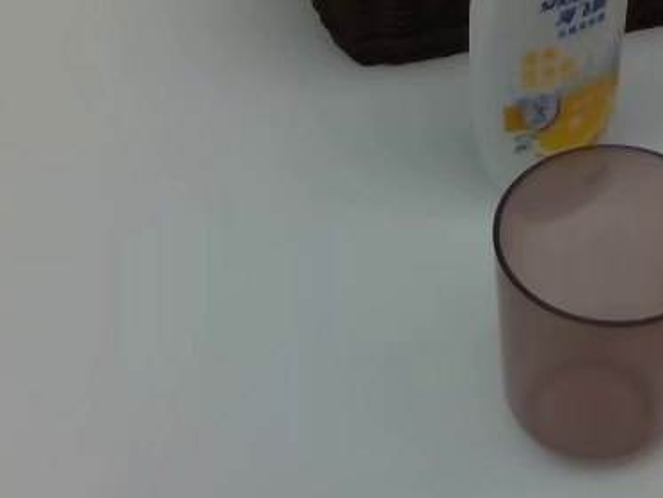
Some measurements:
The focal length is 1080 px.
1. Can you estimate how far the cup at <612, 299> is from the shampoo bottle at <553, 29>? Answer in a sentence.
It comes to 0.094 meters.
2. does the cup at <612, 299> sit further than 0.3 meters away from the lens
yes
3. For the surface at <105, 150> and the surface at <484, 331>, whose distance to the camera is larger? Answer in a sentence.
It's the surface at <105, 150>.
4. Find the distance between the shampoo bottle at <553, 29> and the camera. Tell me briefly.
About 0.370 meters.
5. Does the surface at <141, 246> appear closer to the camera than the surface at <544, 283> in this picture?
no
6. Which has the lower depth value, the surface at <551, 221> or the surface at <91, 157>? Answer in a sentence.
The surface at <551, 221> is closer.
